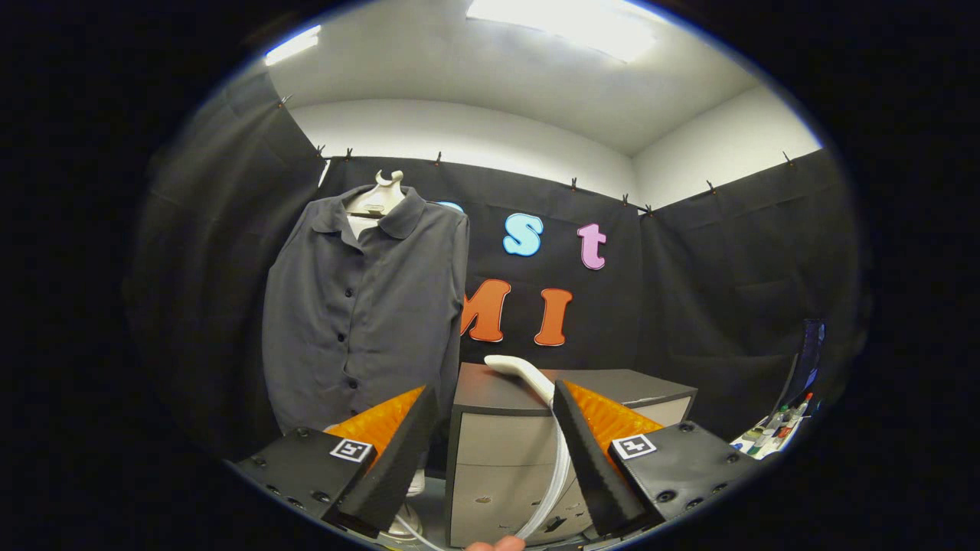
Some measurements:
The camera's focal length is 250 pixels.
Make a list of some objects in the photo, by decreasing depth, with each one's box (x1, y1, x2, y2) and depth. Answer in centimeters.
- pink letter: [577, 223, 606, 270], 139.4 cm
- light blue letter: [503, 214, 544, 256], 130.0 cm
- orange letter: [534, 289, 573, 346], 127.1 cm
- orange letter: [460, 279, 511, 342], 120.6 cm
- white garment steamer head: [484, 355, 554, 408], 53.4 cm
- white clothes hanger: [346, 171, 405, 218], 52.2 cm
- dark gray button-up shirt: [262, 185, 469, 432], 42.7 cm

